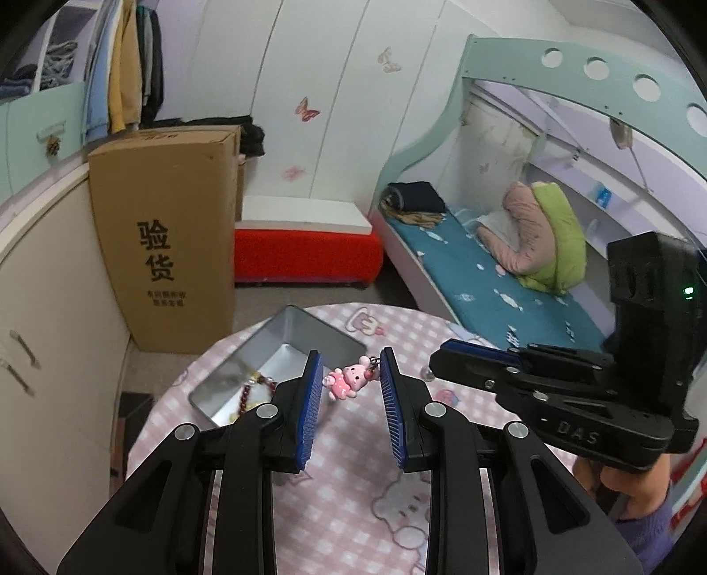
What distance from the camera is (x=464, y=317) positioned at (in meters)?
0.931

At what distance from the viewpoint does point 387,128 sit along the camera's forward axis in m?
1.290

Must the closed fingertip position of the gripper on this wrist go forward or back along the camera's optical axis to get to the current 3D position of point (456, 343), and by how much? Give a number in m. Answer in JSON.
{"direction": "forward", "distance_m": 0.032}

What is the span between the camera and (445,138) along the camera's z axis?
137.5cm

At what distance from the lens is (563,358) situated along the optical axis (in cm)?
13.1

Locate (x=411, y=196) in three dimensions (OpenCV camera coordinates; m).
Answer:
(0.330, -0.521, 1.361)

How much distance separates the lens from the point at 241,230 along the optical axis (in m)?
1.119

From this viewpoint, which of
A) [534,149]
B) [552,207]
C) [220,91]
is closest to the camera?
[220,91]

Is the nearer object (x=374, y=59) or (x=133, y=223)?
(x=133, y=223)

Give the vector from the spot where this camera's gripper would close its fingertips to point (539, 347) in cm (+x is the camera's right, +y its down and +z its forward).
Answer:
(13.0, 0.1, 1.9)

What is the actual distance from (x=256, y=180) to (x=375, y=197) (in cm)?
68.9

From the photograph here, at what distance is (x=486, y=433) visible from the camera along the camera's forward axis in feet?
0.228

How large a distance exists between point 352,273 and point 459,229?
74.5 cm

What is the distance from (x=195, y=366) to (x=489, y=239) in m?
1.591

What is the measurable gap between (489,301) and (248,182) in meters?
1.307

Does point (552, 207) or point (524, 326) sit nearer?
point (524, 326)

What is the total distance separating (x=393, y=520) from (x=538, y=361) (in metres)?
0.189

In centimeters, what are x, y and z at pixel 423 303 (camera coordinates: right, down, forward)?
(31.7, 3.7, 114.3)

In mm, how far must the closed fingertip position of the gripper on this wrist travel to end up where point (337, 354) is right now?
153

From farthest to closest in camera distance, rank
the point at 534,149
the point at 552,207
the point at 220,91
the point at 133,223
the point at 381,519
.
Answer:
1. the point at 534,149
2. the point at 552,207
3. the point at 220,91
4. the point at 133,223
5. the point at 381,519

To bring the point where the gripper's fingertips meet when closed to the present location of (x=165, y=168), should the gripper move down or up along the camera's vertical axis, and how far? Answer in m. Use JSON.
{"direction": "up", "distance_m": 0.356}

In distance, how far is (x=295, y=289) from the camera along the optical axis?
4.696ft

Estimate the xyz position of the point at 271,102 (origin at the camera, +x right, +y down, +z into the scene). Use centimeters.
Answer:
(-37.1, -92.6, 104.3)

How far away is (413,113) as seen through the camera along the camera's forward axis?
1251 mm

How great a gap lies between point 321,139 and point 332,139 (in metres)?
0.061

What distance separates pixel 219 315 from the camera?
0.916 metres

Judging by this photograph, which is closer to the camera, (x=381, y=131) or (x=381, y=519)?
(x=381, y=519)
